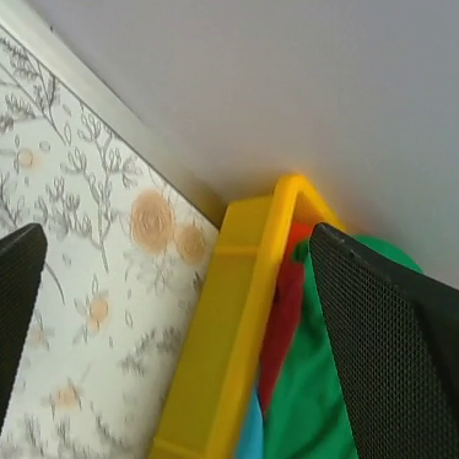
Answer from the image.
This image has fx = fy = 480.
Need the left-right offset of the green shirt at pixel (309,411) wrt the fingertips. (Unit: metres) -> 0.075 m to the right.
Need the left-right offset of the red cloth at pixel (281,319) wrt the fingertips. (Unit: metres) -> 0.058 m to the right.
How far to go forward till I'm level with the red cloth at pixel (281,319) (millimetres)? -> About 30 mm.
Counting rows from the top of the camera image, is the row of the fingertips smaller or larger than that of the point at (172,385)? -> Smaller.
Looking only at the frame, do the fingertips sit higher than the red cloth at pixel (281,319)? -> Yes.
